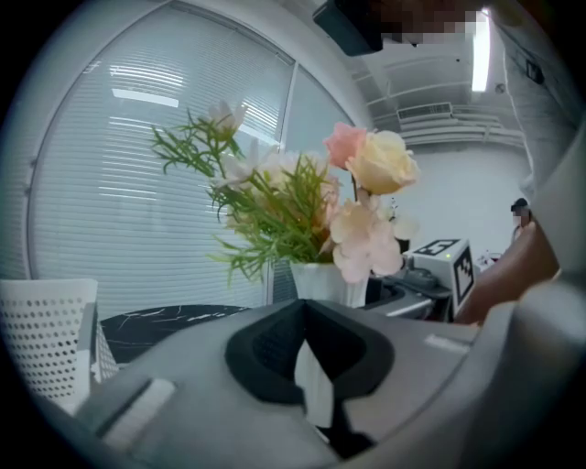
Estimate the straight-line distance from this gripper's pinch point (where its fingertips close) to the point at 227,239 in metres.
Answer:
0.549

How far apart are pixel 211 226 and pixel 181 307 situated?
0.337m

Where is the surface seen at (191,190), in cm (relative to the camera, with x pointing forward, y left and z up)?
(44.3, 40.6, 16.1)

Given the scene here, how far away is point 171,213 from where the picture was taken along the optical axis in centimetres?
40.0

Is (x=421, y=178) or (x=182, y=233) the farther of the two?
(x=421, y=178)

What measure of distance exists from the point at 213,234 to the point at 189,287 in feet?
0.796

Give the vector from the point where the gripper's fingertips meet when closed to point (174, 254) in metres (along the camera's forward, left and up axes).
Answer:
(0.303, 0.469, -0.028)

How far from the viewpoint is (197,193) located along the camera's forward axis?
460 millimetres

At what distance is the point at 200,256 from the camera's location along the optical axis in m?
0.483

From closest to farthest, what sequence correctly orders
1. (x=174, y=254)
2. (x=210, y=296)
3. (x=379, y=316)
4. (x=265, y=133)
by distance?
(x=379, y=316)
(x=174, y=254)
(x=210, y=296)
(x=265, y=133)

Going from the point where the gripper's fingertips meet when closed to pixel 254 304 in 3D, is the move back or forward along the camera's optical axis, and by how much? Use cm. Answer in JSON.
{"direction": "forward", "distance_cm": 55.8}

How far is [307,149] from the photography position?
2.847ft

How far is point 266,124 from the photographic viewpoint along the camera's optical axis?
2.084 ft

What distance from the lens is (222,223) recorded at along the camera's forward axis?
0.540 meters

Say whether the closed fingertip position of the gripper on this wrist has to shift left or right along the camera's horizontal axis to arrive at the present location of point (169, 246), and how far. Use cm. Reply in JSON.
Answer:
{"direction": "left", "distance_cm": 48.0}

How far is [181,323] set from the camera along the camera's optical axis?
30.6 centimetres

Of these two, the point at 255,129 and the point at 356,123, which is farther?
the point at 356,123

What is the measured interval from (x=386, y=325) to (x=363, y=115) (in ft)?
8.673

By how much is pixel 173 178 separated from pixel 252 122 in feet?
1.540

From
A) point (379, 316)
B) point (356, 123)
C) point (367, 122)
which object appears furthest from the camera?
point (367, 122)

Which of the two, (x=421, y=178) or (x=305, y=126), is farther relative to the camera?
(x=421, y=178)

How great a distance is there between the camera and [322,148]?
0.991 meters

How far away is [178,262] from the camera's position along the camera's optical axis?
1.389ft

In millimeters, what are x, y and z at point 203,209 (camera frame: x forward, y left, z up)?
(483, 372, 93)

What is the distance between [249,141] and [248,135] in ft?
0.116

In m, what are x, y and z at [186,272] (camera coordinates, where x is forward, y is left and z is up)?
(0.445, 0.437, -0.157)

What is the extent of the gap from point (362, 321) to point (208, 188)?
624 millimetres
